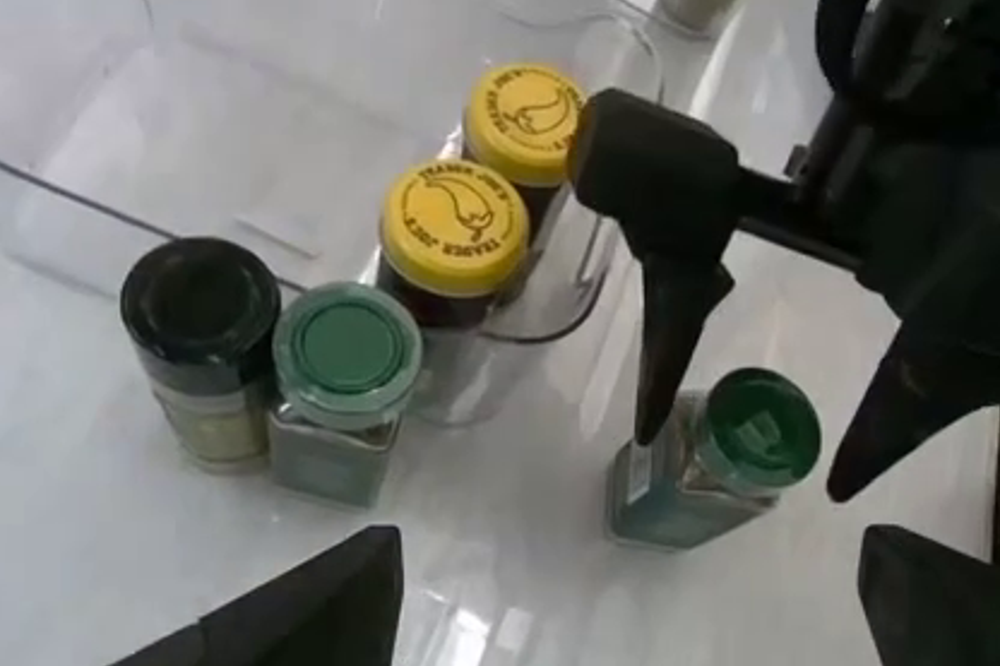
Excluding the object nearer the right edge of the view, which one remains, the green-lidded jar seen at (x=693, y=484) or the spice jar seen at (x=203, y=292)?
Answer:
The spice jar
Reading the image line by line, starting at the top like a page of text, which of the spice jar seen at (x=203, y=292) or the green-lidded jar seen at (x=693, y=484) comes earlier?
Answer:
The spice jar
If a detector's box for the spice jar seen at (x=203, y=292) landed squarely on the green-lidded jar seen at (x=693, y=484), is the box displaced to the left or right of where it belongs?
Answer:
Right
